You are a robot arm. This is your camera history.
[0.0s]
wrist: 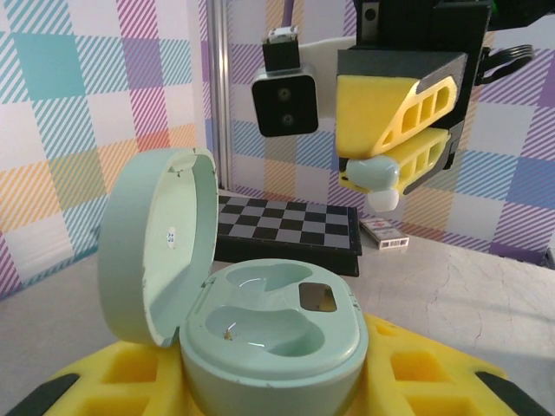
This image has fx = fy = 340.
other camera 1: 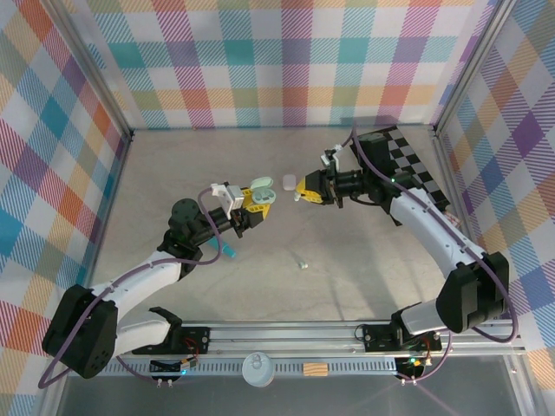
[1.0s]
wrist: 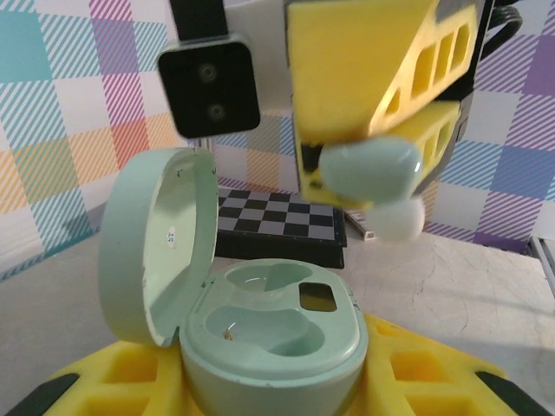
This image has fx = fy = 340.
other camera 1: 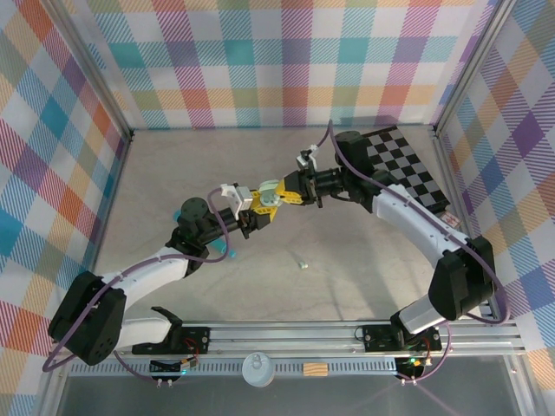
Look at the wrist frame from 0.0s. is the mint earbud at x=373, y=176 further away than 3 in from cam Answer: yes
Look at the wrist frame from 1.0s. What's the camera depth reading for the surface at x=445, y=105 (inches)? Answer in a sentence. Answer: The depth is 4.2 in.
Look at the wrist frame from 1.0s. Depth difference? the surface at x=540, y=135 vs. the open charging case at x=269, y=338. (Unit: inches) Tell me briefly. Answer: 20.1 in behind.
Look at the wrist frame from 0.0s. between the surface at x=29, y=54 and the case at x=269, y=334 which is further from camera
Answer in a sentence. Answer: The surface at x=29, y=54 is more distant.
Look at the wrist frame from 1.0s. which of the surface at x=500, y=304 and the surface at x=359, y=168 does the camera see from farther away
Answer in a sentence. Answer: The surface at x=500, y=304 is further away.
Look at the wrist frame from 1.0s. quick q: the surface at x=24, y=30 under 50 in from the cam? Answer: yes
